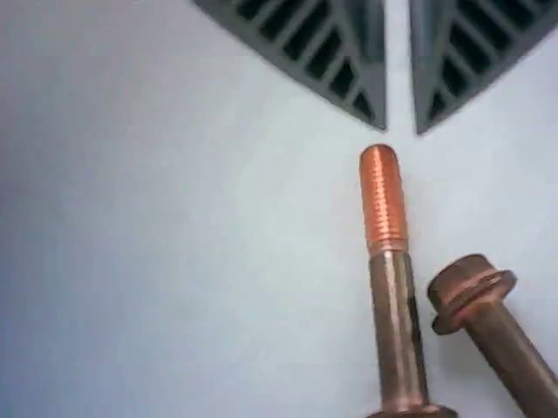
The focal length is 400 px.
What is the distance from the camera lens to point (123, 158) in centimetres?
20.4

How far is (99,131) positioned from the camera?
7.79 inches

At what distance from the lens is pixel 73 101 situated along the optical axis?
7.52 inches

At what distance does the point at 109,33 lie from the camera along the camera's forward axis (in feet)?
0.585

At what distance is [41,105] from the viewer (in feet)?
0.628

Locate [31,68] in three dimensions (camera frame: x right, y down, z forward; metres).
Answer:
(-0.110, -0.063, 0.184)

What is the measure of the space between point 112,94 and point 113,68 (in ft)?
0.040

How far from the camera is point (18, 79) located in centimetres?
18.6

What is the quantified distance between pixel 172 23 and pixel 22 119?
0.088 metres

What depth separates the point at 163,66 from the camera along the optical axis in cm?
18.4

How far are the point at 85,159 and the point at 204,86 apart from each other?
73 mm

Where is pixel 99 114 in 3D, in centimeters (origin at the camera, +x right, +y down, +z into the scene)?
(-8.3, -4.4, 19.4)

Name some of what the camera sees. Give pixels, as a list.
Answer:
- threaded bolt (389, 287)

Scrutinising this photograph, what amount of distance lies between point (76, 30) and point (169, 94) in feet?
0.157

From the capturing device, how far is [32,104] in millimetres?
191
